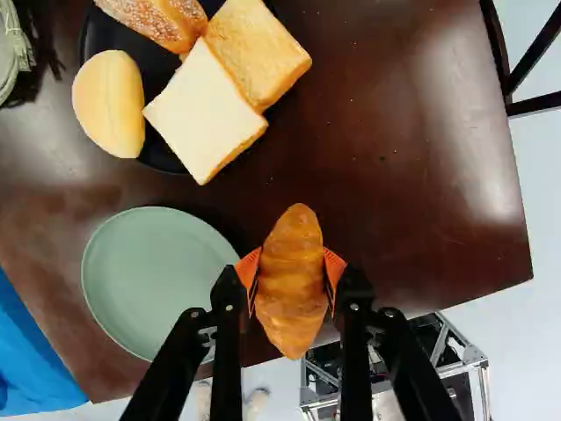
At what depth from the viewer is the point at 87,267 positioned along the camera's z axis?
1.024 feet

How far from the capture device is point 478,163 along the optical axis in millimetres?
257

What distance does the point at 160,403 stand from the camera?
0.253ft

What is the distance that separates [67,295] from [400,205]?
1.783 ft

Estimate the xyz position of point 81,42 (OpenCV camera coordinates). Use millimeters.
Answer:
(-245, -207, 260)

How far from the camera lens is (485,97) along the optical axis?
0.244 m

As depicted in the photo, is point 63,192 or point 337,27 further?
point 63,192

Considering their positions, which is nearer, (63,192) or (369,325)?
(369,325)

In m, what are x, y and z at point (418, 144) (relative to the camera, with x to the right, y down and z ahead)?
(0.175, -0.083, 0.259)

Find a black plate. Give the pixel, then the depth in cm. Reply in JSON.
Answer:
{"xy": [159, 158], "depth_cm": 28.4}

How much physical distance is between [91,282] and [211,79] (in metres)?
0.342

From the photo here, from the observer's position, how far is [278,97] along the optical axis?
243 millimetres

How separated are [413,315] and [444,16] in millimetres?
391

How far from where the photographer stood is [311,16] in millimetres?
246

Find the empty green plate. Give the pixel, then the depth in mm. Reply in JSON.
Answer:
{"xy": [144, 285], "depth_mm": 318}

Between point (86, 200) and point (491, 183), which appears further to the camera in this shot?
point (86, 200)

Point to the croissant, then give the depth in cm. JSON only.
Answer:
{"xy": [292, 302], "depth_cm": 15.4}

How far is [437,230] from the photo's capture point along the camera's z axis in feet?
0.902

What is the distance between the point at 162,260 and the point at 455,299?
1.434 feet

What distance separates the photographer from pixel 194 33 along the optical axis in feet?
0.715
